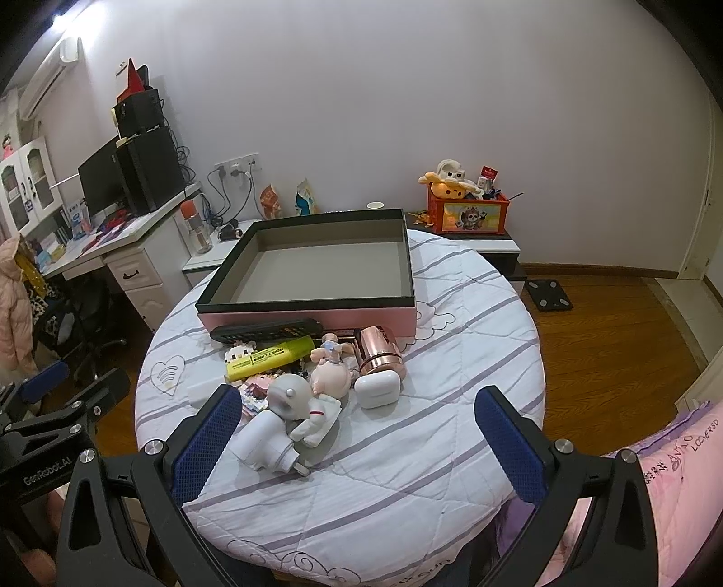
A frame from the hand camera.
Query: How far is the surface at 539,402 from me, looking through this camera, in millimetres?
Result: 240 millimetres
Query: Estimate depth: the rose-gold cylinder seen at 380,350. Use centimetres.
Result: 26.7 centimetres
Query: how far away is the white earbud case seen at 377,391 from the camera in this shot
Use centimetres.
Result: 24.6 centimetres
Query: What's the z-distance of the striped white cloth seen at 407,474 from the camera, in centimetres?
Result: 20.8 centimetres
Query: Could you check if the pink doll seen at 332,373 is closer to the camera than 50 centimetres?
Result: yes
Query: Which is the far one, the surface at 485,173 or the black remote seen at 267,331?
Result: the surface at 485,173
